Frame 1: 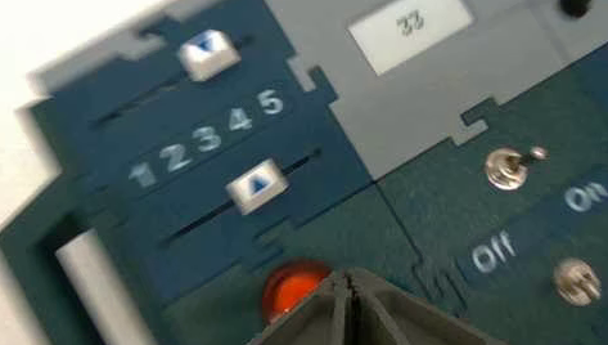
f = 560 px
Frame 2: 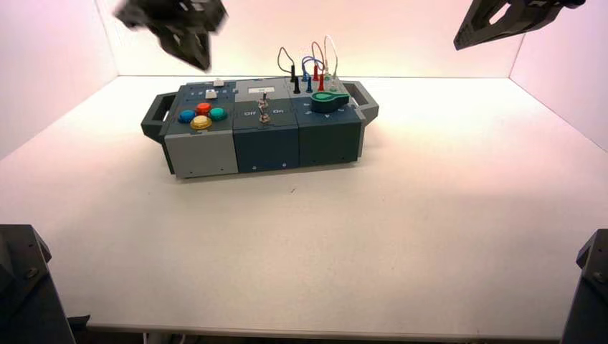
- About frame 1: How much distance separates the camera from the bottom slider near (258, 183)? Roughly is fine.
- About 222 mm.
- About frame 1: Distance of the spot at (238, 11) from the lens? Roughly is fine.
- About 237 mm.
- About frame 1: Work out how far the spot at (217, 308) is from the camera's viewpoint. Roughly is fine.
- About 218 mm.
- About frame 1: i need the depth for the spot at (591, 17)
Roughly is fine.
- About 241 mm.
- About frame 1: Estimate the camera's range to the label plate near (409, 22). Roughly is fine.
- About 239 mm.
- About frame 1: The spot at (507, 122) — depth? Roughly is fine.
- About 233 mm.
